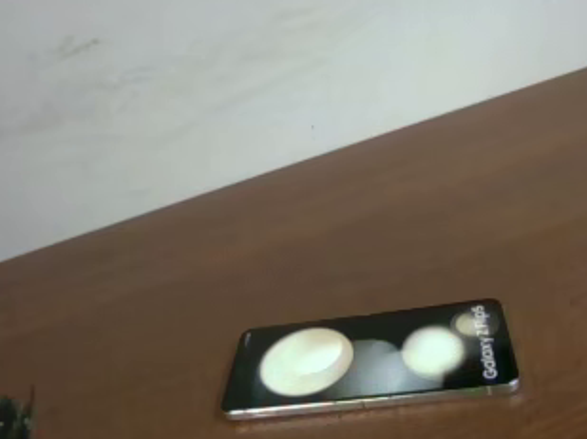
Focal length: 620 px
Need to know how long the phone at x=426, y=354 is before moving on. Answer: close to 16.5 cm
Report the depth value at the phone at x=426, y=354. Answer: About 34.6 cm.
